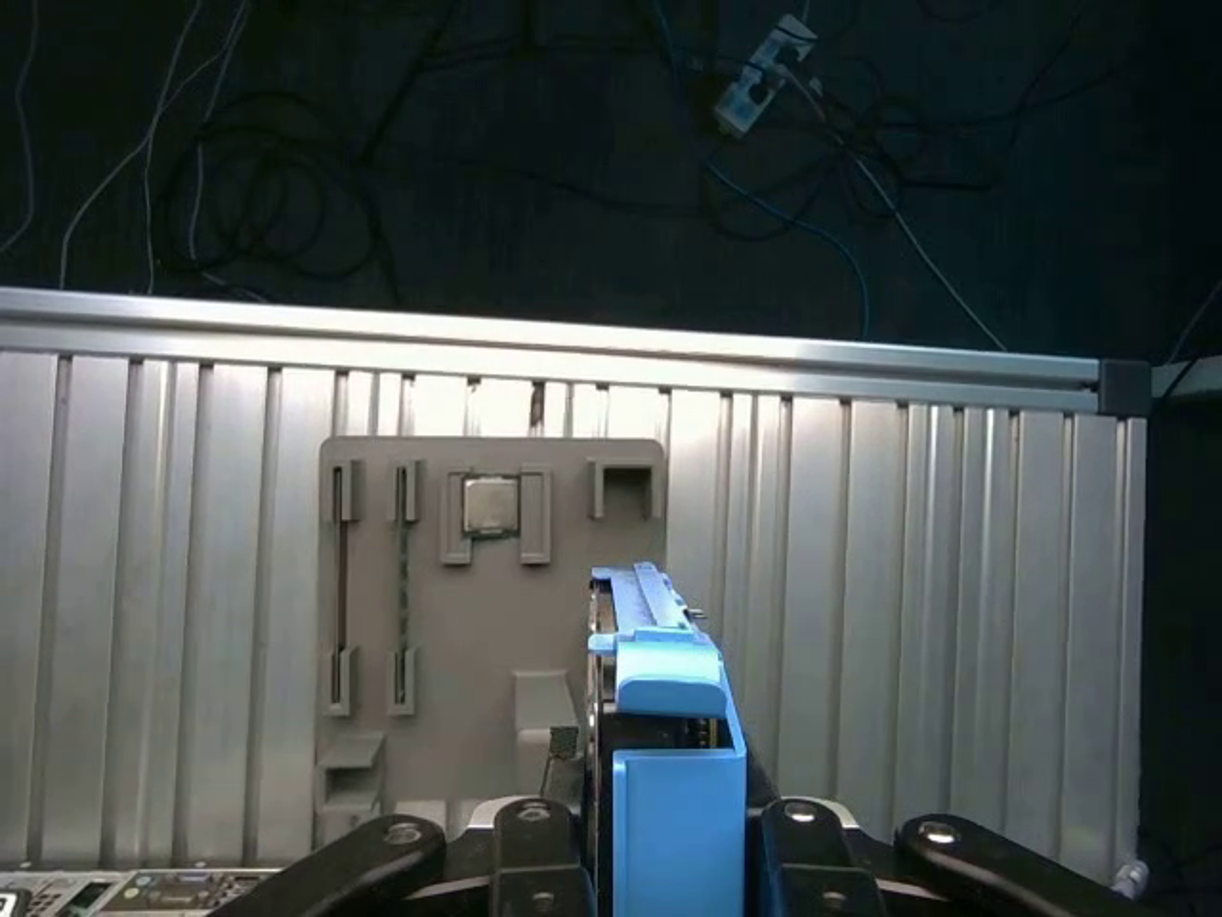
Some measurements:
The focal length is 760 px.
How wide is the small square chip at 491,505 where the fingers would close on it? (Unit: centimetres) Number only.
3.3
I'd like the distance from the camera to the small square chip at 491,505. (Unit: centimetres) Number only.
45.1
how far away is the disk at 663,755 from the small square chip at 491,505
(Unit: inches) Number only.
13.8
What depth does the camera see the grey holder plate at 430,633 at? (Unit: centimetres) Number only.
45.2
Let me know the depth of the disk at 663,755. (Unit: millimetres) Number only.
109
